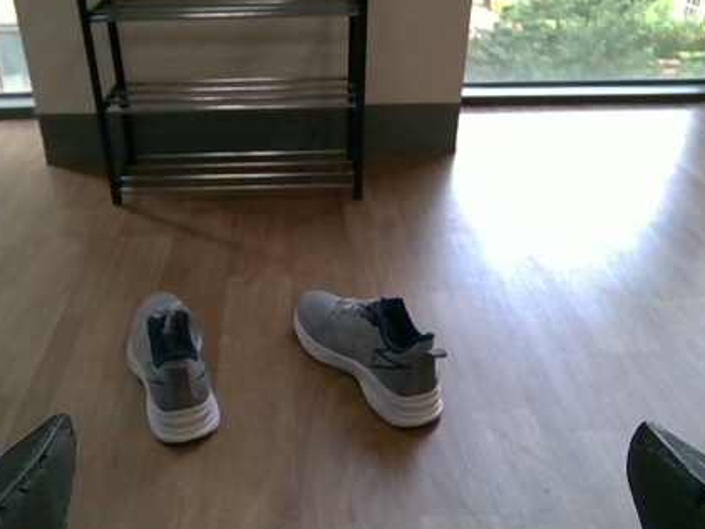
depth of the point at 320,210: 1308 mm.
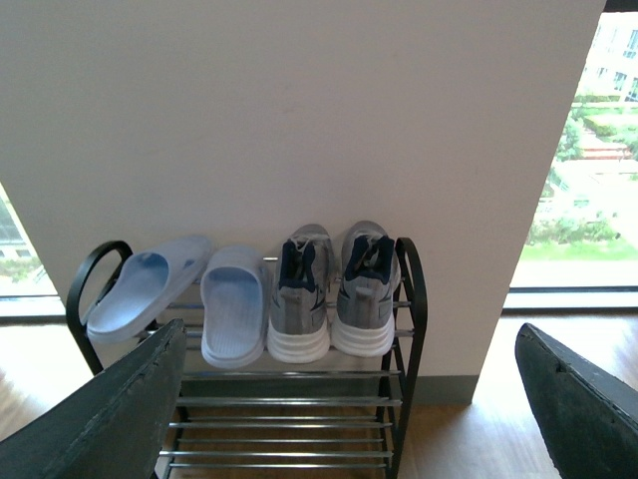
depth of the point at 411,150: 565 mm.
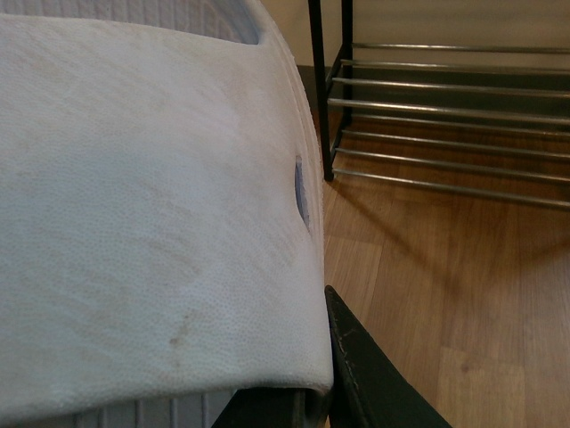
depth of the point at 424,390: 468 mm.
